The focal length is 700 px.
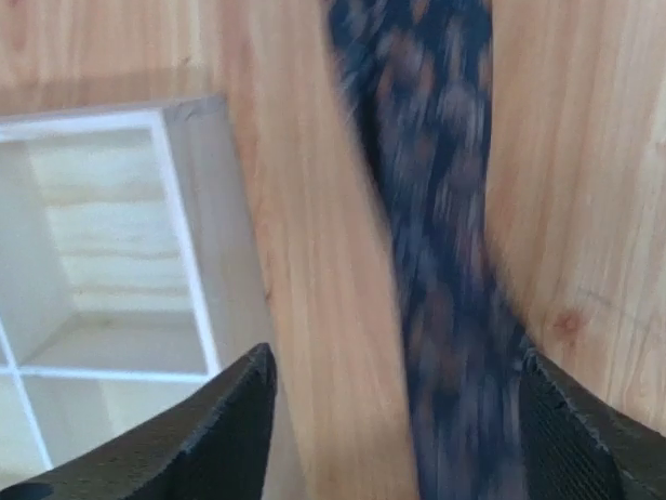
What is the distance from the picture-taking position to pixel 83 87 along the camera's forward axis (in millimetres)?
338

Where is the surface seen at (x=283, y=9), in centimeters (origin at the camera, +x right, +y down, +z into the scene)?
(-1.9, -9.7, 29.0)

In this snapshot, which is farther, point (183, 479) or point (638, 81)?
point (638, 81)

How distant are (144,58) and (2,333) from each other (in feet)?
0.471

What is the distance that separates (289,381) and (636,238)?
181 millimetres

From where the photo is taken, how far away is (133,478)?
0.271ft

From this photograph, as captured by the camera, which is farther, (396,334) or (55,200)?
(55,200)

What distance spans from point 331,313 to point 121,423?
0.153 metres

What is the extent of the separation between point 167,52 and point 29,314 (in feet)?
0.476

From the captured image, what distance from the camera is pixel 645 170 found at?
0.259m

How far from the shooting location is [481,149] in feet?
0.879

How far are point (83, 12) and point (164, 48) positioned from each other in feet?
0.137

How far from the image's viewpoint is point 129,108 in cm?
28.7

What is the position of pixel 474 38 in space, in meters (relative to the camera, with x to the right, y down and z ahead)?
(0.051, -0.076, 0.252)

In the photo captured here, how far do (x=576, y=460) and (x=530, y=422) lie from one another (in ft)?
0.113

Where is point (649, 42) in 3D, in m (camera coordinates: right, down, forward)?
(0.114, -0.074, 0.244)

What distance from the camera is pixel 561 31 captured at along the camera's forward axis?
0.834 feet

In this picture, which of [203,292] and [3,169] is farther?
[3,169]

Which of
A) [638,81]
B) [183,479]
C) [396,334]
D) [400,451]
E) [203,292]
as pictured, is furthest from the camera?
[400,451]

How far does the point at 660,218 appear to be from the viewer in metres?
0.263

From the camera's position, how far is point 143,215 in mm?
347

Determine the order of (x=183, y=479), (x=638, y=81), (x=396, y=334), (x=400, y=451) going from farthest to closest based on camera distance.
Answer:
(x=400, y=451) > (x=396, y=334) > (x=638, y=81) > (x=183, y=479)

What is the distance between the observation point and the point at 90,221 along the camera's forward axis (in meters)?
0.359
